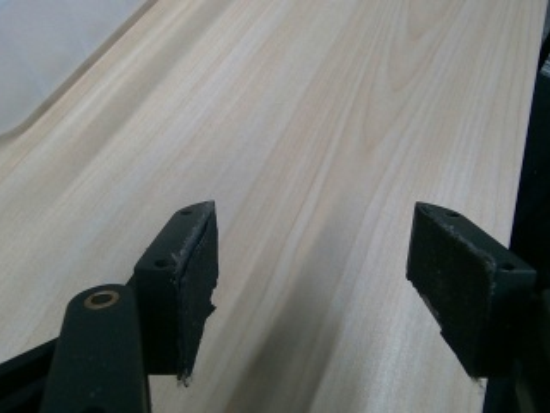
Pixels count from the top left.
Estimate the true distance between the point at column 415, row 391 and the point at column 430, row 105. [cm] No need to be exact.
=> 13cm.
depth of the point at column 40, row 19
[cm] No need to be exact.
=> 13cm.
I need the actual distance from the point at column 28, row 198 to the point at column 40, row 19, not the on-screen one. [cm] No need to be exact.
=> 6cm.
